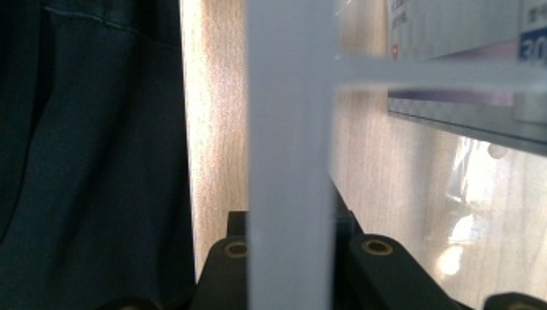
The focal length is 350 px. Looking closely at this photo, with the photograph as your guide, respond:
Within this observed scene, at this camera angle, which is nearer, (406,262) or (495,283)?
(406,262)

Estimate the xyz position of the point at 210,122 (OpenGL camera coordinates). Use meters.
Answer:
(-0.022, 0.011, -0.121)

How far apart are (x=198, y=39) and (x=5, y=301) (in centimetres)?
19.9

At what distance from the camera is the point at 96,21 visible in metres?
0.176

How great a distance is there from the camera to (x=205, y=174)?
12.5cm

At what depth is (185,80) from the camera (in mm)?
119

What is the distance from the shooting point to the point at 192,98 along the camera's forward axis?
0.392ft

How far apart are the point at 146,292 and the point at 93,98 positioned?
0.379ft

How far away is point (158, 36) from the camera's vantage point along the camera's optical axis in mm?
185

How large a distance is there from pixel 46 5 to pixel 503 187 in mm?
215

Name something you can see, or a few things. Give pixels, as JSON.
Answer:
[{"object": "pale upright strip", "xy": [289, 172]}]

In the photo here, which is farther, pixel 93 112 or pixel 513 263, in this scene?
pixel 93 112

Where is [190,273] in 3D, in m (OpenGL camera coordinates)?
(-0.049, -0.071, -0.206)

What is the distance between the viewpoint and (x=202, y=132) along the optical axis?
0.399 ft

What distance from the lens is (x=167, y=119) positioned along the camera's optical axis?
0.635 ft

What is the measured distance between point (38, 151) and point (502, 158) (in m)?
0.212

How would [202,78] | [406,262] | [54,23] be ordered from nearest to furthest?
[406,262], [202,78], [54,23]

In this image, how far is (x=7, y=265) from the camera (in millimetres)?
190
